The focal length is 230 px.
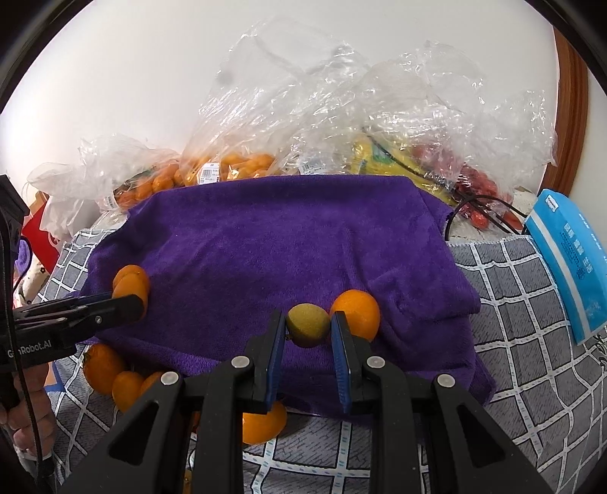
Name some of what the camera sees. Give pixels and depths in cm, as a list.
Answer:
- greenish fruit (307, 325): 11.4 cm

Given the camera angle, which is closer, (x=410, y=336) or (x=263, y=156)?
(x=410, y=336)

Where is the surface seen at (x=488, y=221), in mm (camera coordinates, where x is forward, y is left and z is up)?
(207, -207, 42)

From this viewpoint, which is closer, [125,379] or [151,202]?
[125,379]

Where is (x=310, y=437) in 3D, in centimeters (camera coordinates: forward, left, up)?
(10.7, -0.1, -10.3)

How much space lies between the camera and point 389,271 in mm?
175

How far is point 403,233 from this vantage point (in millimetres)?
197

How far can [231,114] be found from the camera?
282mm

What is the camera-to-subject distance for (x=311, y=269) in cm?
19.3

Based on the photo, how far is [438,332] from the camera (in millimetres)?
125

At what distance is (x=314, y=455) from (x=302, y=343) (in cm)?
7.1

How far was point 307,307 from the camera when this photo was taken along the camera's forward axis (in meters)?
0.119

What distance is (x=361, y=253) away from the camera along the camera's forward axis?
200 mm

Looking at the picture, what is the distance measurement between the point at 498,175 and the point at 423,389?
0.317 m

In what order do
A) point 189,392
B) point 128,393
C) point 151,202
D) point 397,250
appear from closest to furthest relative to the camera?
point 189,392 → point 128,393 → point 397,250 → point 151,202

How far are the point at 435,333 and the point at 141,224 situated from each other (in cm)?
31.8

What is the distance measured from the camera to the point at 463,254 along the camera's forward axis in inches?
7.35

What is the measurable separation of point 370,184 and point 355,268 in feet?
0.326
